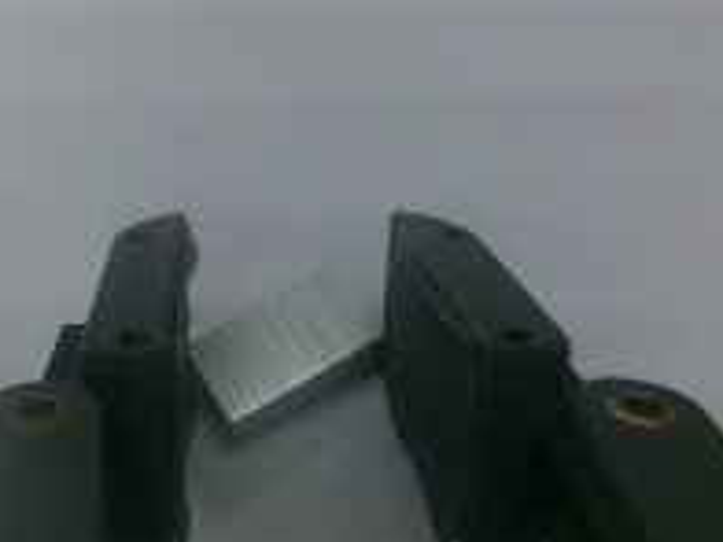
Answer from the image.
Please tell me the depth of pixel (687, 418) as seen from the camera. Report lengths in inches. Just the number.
3
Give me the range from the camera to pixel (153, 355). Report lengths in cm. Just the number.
7
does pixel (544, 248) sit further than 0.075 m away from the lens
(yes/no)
Yes
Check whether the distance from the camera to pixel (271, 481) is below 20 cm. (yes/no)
Yes
